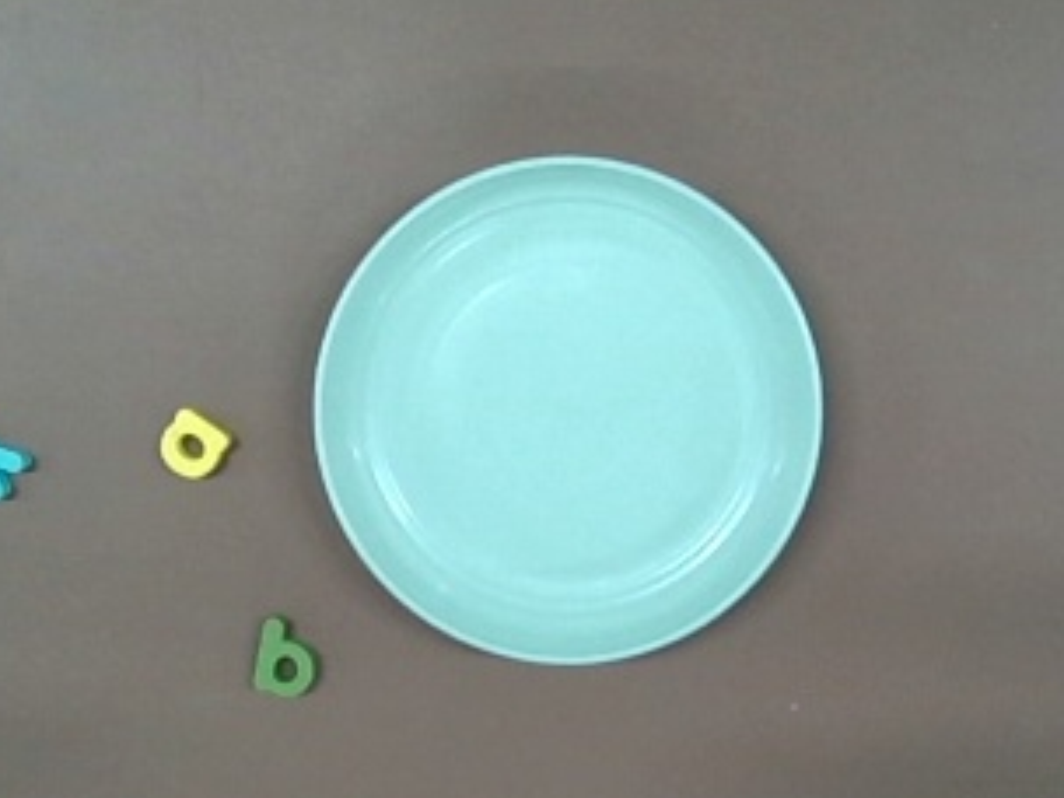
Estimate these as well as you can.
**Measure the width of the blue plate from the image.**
7.8 inches.

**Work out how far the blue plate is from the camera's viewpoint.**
21.5 inches.

